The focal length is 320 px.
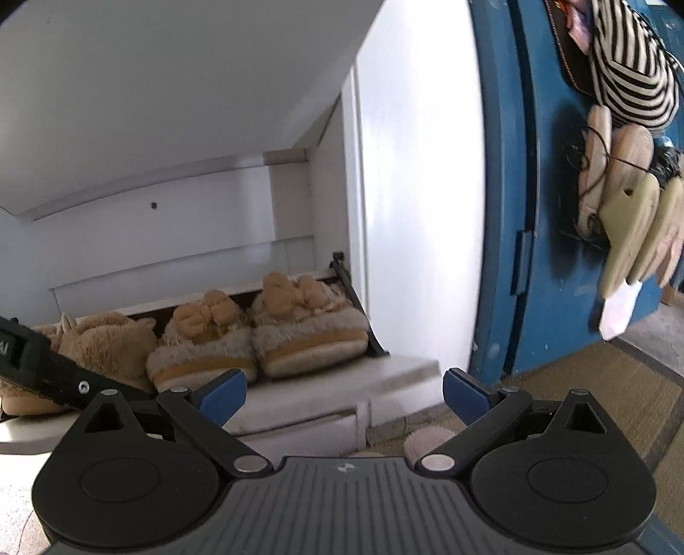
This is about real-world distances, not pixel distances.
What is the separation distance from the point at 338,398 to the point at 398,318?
27.2cm

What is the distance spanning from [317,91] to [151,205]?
11.34 inches

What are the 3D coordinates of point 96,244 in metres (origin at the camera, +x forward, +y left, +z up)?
(0.374, 0.375, 0.081)

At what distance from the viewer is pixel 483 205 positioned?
45.6cm

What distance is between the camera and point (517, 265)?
0.497 meters

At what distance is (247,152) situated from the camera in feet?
1.210

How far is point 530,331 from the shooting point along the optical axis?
575mm

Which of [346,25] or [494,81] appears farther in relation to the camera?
[494,81]

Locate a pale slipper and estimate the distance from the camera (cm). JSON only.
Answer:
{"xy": [428, 442], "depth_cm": 45.9}

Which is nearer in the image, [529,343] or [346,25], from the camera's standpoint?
[346,25]

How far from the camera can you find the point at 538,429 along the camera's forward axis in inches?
3.03

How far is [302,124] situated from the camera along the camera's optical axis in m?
0.337

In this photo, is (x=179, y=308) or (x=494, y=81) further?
(x=494, y=81)

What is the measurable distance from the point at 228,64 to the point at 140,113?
10.2 cm

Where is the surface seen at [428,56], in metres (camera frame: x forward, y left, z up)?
(0.324, -0.109, 0.320)

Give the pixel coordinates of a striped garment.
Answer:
(633, 64)

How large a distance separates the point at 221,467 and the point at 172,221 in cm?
44.6

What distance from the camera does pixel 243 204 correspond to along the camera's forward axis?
0.444 meters

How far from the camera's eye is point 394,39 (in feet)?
0.973

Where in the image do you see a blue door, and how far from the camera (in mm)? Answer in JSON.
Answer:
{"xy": [539, 214], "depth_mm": 474}
